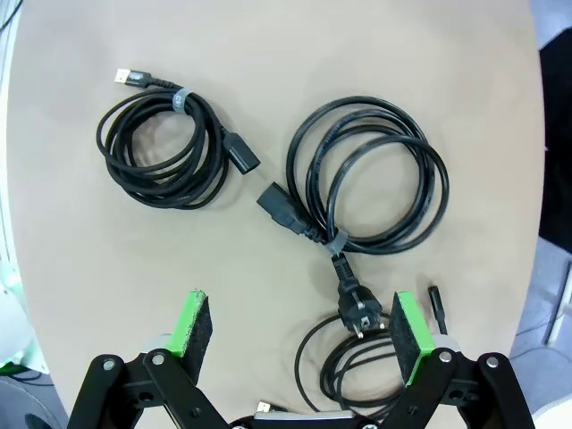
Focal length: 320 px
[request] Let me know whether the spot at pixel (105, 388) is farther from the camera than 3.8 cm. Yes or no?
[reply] yes
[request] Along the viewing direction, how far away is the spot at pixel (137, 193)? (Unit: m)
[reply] ~0.233 m
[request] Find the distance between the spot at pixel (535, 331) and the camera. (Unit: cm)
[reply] ~124.6 cm
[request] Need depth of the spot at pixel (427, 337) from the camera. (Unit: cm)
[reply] ~10.2 cm
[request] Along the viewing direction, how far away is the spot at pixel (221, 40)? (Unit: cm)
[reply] ~25.1 cm
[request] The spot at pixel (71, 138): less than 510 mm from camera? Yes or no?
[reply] yes
